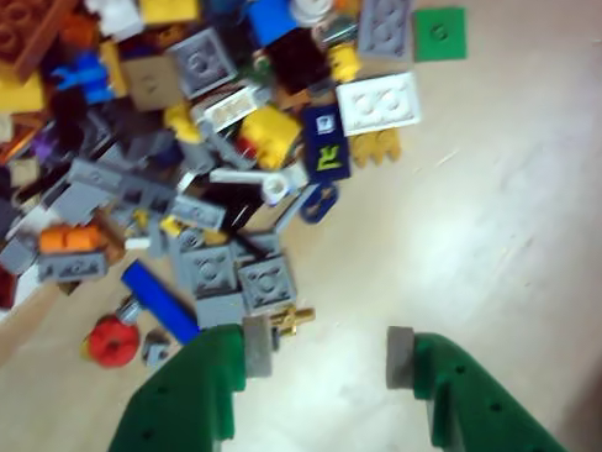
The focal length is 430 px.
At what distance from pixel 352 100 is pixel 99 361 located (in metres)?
0.110

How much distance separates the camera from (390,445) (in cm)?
14.6

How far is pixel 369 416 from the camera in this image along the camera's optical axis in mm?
145

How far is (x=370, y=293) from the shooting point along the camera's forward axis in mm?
142

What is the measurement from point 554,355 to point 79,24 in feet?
0.587

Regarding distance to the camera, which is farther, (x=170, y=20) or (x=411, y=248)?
(x=411, y=248)

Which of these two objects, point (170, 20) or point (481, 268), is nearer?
point (170, 20)

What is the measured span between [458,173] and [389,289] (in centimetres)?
4.5

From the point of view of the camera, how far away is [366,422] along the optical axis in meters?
0.145

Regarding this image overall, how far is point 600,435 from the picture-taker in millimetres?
152

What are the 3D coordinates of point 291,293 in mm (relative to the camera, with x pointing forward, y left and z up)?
(133, 3, -21)

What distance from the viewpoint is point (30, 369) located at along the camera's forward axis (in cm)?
13.6

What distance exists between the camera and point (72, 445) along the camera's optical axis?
0.455 feet

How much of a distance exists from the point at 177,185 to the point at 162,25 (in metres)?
0.043

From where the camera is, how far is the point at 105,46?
0.376 feet

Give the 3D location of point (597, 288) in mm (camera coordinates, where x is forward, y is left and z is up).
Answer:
(146, -103, -22)

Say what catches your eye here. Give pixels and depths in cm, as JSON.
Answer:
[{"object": "blue bar", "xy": [159, 301], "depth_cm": 13.2}]
